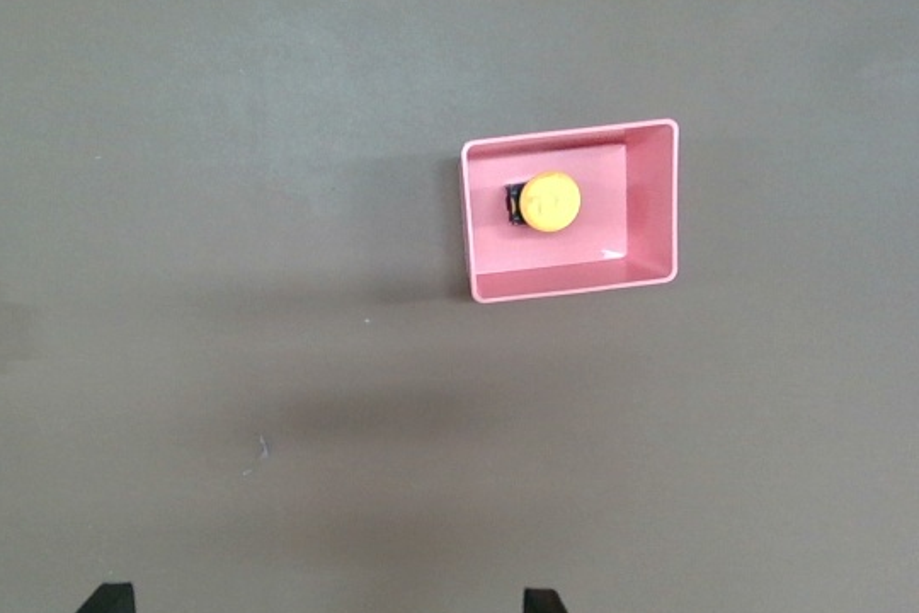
Which way along the left-right axis of the frame is the pink tray seen at x=618, y=244 from the hand?
Answer:
right
Should the gripper move down or up in the image to stay away from the yellow button?
Answer:
down
Toward which side of the picture must the yellow button be pushed to come into line with the gripper?
Answer:
left
